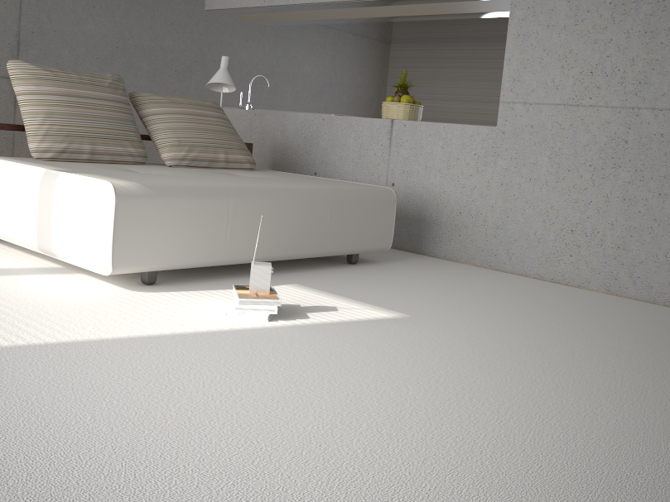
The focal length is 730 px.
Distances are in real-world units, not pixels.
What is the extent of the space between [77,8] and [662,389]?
6536mm

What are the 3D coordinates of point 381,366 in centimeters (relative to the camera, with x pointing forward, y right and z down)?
(272, 17, 43)

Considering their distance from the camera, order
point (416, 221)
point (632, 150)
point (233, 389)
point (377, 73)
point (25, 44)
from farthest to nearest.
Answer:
point (377, 73) → point (25, 44) → point (416, 221) → point (632, 150) → point (233, 389)

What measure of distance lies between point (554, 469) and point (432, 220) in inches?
144

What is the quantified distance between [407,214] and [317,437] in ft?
12.4

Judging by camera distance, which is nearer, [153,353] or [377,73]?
[153,353]

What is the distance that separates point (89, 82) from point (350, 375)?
3162 millimetres

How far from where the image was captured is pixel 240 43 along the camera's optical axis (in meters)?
8.73

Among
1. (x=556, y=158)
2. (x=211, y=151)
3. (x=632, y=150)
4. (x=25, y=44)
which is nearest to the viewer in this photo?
(x=632, y=150)

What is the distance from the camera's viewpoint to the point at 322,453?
6.36 feet

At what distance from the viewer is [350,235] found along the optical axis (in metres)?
4.66

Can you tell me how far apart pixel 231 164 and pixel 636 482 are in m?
3.96

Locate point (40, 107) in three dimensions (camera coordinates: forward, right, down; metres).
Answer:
(4.50, -1.79, -0.88)

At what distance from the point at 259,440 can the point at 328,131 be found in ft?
14.7

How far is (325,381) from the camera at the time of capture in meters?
2.50

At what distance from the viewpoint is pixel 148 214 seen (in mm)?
3540

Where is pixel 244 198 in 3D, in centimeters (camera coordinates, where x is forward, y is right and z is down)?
(397, -49, -28)

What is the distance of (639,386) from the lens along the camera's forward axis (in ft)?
8.98

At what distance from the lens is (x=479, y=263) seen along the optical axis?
5.26 meters

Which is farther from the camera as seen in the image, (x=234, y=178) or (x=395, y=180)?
(x=395, y=180)

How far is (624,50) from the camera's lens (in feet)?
14.6

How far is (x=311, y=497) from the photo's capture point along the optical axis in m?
1.70

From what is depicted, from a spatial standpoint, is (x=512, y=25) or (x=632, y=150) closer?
(x=632, y=150)
